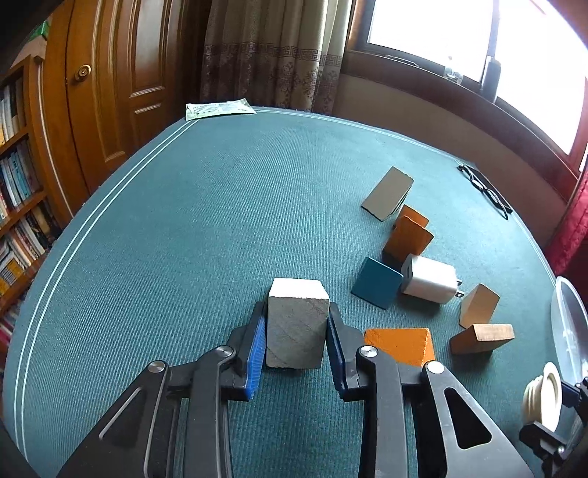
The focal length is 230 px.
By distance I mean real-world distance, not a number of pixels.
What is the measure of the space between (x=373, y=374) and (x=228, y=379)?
0.050m

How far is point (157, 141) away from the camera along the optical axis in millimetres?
278

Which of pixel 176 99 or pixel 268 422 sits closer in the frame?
pixel 268 422

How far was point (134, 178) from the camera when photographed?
0.209 metres

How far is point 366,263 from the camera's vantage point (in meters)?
0.148

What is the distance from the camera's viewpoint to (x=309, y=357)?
0.104 metres

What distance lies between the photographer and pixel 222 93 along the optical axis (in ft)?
2.504

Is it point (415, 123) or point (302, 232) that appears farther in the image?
point (415, 123)

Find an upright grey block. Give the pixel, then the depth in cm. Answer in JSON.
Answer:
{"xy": [297, 327], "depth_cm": 10.4}

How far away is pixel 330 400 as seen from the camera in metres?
0.101

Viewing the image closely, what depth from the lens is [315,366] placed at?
0.343ft

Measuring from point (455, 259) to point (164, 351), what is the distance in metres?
0.262

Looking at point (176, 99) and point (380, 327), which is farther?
point (176, 99)

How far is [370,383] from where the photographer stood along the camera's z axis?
64 mm

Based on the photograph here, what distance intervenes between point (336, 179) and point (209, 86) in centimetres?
89.0

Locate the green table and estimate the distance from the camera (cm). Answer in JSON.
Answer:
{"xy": [183, 220], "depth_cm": 17.4}

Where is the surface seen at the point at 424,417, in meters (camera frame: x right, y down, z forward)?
(0.043, 0.056, 0.049)

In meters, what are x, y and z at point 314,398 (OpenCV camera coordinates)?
(0.011, 0.080, 0.101)

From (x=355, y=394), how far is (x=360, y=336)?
2.9cm
